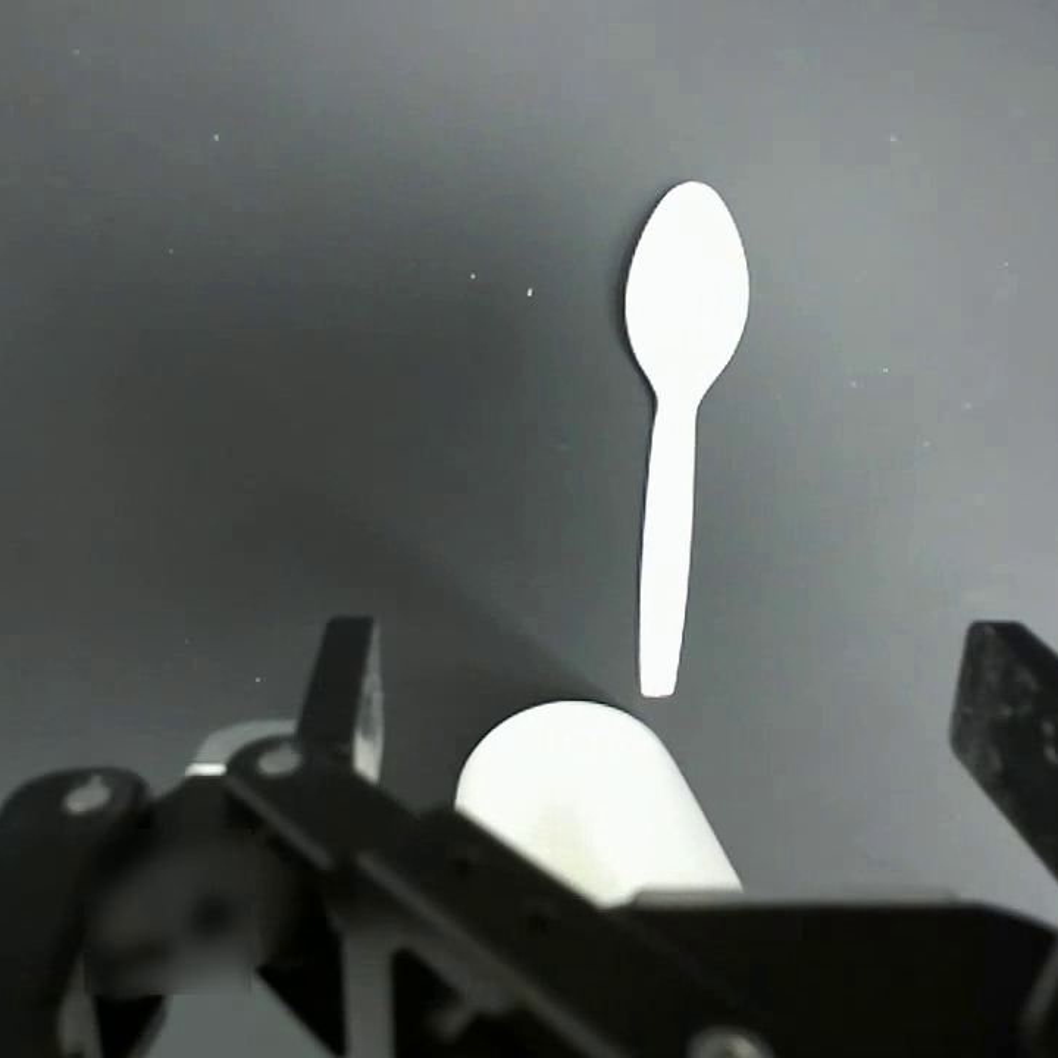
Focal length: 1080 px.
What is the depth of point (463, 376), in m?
0.287
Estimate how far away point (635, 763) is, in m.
0.304
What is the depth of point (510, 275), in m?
0.278
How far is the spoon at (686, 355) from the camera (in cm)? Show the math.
Real size ≈ 12.2 cm
Edges: (686, 182), (686, 622)
Apparent size = 622 - 182 = 440 px
Depth = focal length × real size / apparent size = 1080 × 12.2 / 440 = 29.9 cm
